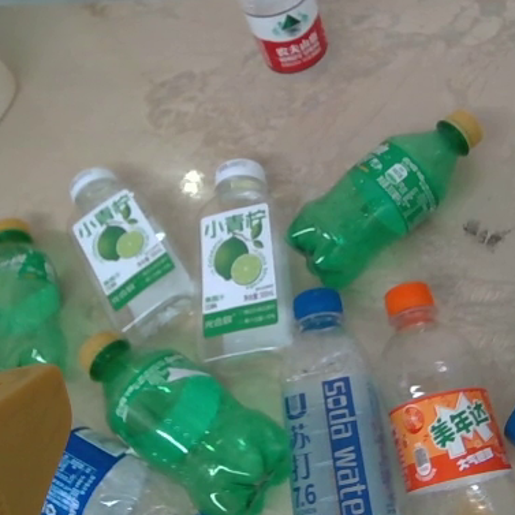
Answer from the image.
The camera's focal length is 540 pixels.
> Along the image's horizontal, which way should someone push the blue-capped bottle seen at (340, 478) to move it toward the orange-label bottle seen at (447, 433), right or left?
right
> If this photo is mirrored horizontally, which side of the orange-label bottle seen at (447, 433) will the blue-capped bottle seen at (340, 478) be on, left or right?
right
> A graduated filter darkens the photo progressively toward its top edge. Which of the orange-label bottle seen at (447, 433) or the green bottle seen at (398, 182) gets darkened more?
the green bottle
